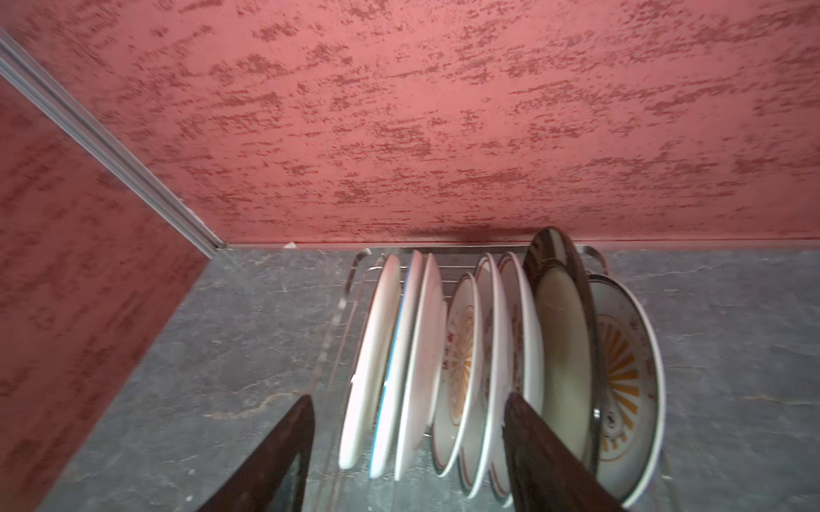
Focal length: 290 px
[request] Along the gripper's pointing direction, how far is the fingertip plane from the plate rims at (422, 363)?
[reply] about 93 mm
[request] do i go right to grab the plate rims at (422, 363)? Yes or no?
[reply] yes
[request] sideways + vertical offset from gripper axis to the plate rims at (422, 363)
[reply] right 15 mm, down 79 mm
